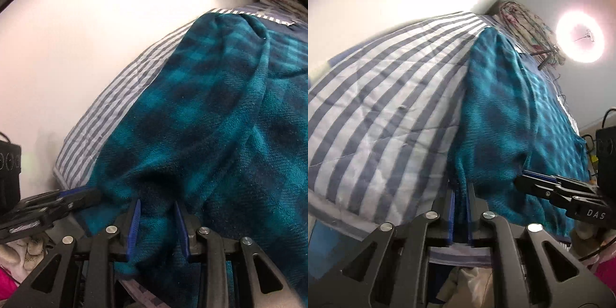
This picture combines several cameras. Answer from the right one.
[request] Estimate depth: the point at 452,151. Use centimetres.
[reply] 14.3 cm
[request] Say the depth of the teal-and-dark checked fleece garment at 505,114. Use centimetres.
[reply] 18.1 cm
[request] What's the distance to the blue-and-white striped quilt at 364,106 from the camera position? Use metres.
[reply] 0.102 m
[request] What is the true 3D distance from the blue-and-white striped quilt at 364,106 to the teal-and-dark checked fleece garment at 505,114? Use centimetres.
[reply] 16.5 cm
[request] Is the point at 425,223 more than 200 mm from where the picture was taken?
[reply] no
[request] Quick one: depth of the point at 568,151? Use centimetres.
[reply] 37.0 cm
